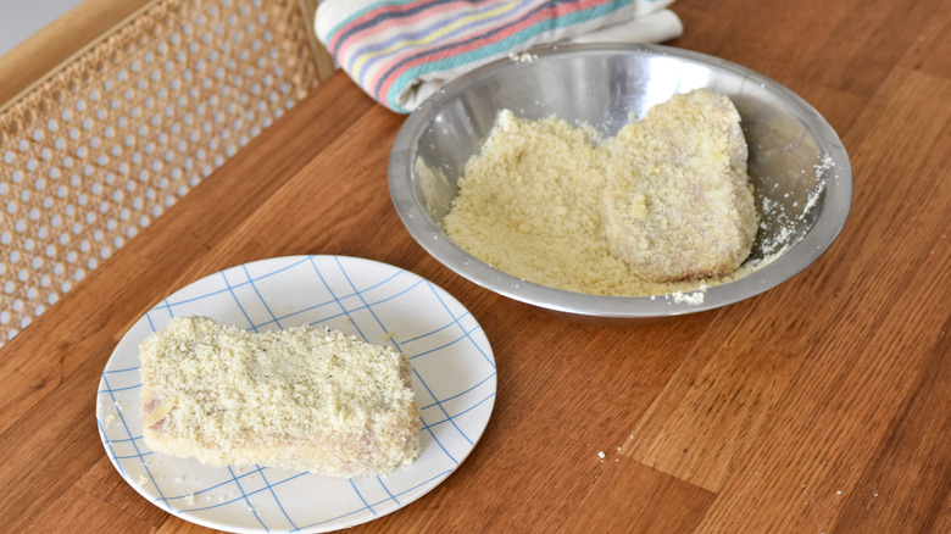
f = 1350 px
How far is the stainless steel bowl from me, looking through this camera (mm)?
Around 789 mm.
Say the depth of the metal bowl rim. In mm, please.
Around 630 mm.
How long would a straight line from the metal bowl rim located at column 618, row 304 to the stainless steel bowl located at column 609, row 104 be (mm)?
Around 195 mm.
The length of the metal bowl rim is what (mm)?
Around 220 mm.
